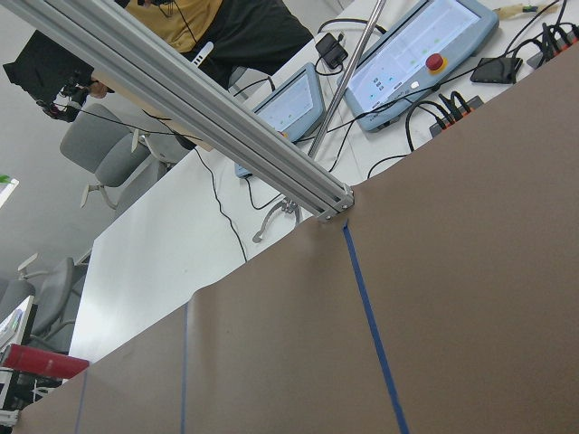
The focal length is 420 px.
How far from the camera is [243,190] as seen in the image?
1092 mm

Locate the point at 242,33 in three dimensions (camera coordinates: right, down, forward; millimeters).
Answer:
(-166, -638, 1461)

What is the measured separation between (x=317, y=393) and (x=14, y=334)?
1869 mm

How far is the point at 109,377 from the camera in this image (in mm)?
940

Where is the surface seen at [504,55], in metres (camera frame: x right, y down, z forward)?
(0.356, -0.267, 0.696)

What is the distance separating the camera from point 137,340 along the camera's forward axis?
928 millimetres

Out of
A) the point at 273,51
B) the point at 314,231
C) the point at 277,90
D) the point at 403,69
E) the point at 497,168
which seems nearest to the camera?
the point at 497,168

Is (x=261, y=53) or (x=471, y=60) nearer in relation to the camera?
(x=471, y=60)

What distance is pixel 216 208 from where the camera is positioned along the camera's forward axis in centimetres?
114.9

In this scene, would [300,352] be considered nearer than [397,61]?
Yes

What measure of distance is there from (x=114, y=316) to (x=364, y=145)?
940 millimetres

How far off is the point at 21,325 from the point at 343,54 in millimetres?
1835

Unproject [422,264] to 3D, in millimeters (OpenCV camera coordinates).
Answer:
(167, 62, 527)

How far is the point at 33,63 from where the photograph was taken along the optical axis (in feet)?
3.465

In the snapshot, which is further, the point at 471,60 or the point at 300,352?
the point at 471,60

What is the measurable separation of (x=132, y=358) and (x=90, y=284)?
0.736 meters

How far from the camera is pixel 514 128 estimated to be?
1.707 ft

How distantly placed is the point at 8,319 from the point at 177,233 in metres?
1.368

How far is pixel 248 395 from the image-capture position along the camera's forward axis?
0.634 m

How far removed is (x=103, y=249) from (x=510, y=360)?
1503 mm

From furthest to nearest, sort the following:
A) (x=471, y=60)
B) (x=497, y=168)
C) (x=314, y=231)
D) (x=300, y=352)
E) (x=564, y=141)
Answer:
(x=471, y=60)
(x=314, y=231)
(x=300, y=352)
(x=497, y=168)
(x=564, y=141)

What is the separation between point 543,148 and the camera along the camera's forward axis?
0.484 metres

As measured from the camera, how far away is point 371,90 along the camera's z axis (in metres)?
0.865
